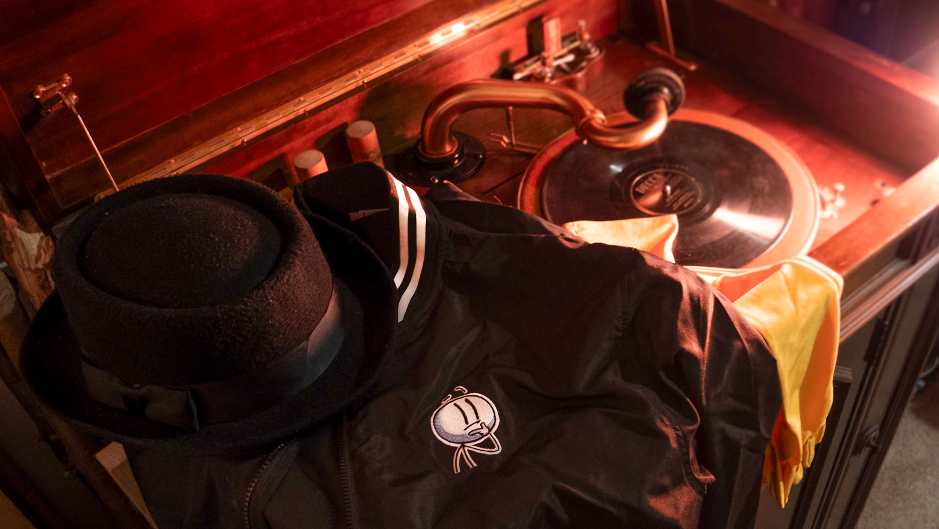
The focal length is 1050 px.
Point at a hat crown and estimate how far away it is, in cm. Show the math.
Pixel: (216, 259)
Opposite edges: (56, 287), (330, 274)
Size in pixels = √((330 − 56)² + (287 − 274)²) = 274 px
True size ≈ 19.2 cm
Depth = focal length × true size / size in pixels = 1050 × 19.2 / 274 = 73.6 cm
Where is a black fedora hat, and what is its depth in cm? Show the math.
Pixel: (206, 318)
Opposite edges: (29, 329), (395, 304)
Size in pixels = √((395 − 29)² + (329 − 304)²) = 367 px
True size ≈ 26.6 cm
Depth = focal length × true size / size in pixels = 1050 × 26.6 / 367 = 76.1 cm
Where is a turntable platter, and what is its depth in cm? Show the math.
Pixel: (687, 184)
Opposite edges: (527, 172), (817, 203)
Size in pixels = √((817 − 527)² + (203 − 172)²) = 292 px
True size ≈ 30.4 cm
Depth = focal length × true size / size in pixels = 1050 × 30.4 / 292 = 109.3 cm
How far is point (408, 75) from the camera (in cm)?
117.0
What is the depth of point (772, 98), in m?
1.233
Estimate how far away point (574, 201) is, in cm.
109.0
